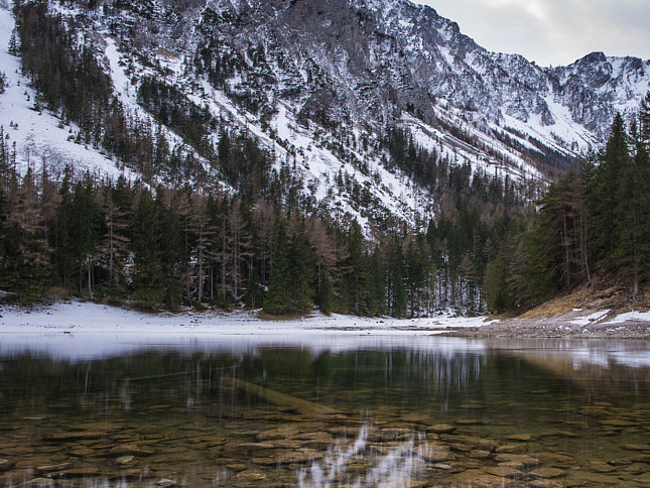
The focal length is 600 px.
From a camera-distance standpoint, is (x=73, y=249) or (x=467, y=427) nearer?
(x=467, y=427)

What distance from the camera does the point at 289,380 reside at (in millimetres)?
19402

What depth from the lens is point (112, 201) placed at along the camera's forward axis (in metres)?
75.5

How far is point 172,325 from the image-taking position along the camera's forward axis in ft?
222

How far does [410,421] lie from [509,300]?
189 feet

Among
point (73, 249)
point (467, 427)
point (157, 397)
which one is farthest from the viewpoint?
point (73, 249)

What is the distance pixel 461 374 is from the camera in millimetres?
19707

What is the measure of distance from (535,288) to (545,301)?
6.33ft

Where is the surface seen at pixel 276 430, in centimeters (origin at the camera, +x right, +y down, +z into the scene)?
(-73, 342, 1097)

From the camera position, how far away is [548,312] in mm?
52171

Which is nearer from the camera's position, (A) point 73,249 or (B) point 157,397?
(B) point 157,397

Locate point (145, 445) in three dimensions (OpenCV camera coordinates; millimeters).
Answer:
(-2652, 3216, 9878)

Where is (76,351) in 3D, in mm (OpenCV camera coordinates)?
(-12315, 5857, 33873)

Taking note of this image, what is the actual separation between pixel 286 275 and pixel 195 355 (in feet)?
144

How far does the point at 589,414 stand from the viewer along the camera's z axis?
11140 millimetres

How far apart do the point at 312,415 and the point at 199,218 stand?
222 feet

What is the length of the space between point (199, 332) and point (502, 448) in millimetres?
52992

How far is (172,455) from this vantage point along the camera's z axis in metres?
9.12

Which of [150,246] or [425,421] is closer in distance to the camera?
[425,421]

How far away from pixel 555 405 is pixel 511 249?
61.0 m

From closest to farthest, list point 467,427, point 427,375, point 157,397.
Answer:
point 467,427, point 157,397, point 427,375

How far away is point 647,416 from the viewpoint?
10.6 m

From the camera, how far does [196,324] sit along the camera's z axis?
230 ft
